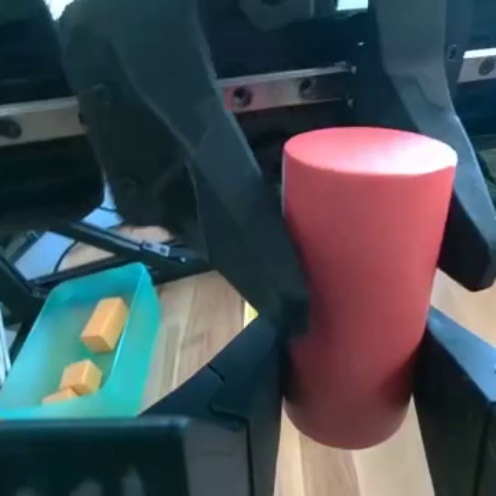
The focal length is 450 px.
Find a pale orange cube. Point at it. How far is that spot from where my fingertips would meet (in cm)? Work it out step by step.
Where the fingertips would meet: at (341, 325), depth ≈ 10.9 cm
Pale orange cube: at (105, 324), depth ≈ 52.8 cm
Forward = object depth − fingertip depth = 52.8 − 10.9 = 41.9 cm
Right of the fingertips ≈ -23.9 cm
Down from the fingertips ≈ 7.1 cm
Distance = √(forward² + right² + down²) = √(41.9² + (-23.9)² + 7.1²) = 48.8 cm
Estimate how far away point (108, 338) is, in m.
0.520
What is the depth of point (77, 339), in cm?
55.9
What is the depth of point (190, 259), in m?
0.599
